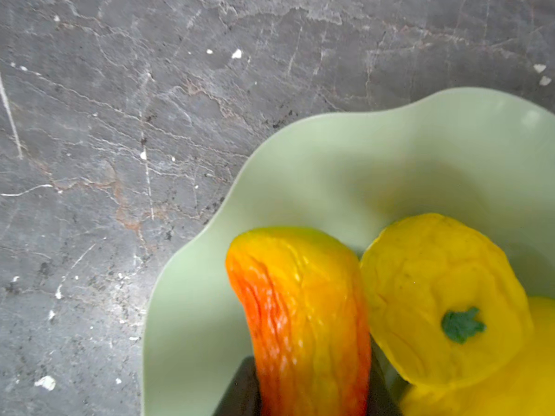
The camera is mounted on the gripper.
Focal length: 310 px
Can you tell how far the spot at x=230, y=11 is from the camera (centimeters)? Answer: 17.8
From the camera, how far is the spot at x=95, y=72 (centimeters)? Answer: 19.4
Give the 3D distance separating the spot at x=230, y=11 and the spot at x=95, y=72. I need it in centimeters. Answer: 8.6
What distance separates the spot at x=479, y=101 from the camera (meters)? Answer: 0.104
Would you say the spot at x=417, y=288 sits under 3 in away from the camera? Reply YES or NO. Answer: NO
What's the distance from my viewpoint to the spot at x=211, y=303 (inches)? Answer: 5.3
